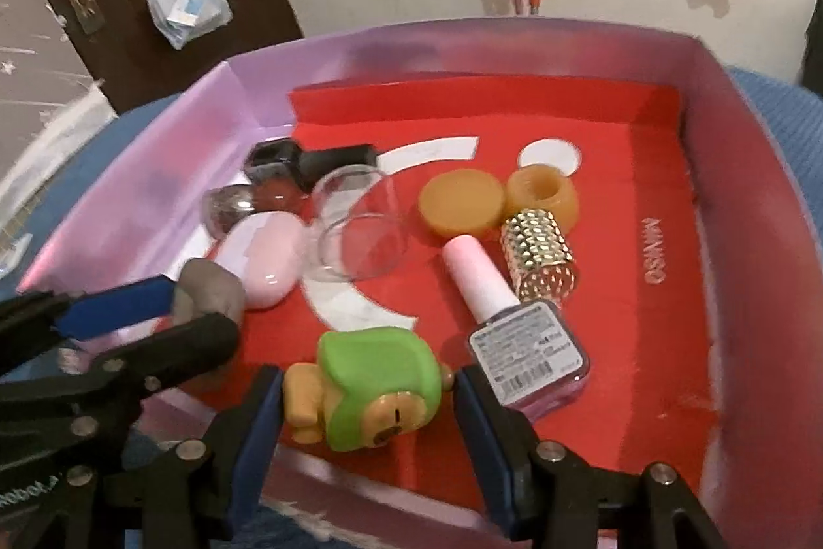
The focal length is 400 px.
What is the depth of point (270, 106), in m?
0.287
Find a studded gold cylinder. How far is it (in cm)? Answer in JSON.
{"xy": [543, 270], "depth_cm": 13.6}
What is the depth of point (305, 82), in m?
0.257
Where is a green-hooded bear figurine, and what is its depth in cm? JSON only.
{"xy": [373, 385], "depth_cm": 10.4}
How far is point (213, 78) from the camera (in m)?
0.255
